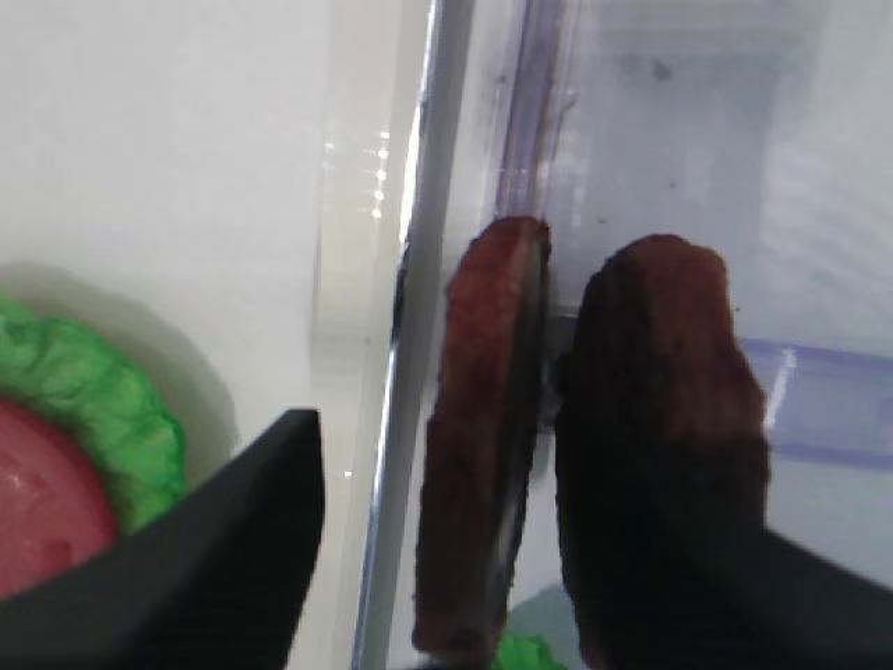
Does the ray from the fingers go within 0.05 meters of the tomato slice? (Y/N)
N
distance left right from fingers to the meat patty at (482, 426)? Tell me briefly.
That's 0.005 meters right.
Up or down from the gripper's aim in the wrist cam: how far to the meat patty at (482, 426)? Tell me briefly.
Around 0.012 meters up, I think.
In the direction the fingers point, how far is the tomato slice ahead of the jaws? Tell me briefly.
About 0.040 meters, forward only.
